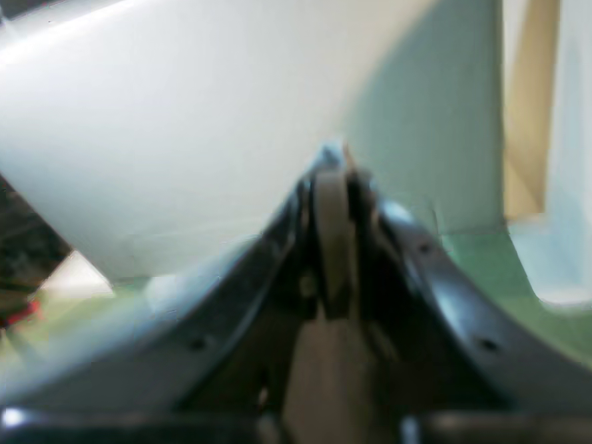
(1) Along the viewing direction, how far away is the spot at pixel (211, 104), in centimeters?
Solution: 51.5
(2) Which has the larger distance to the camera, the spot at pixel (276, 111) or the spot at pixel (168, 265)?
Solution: spot at pixel (168, 265)
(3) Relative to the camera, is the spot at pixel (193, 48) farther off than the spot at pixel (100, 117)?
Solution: no
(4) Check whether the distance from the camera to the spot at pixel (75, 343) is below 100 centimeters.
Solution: yes
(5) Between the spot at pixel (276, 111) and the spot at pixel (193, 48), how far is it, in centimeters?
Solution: 12.4
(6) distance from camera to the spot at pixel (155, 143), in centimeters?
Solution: 57.7
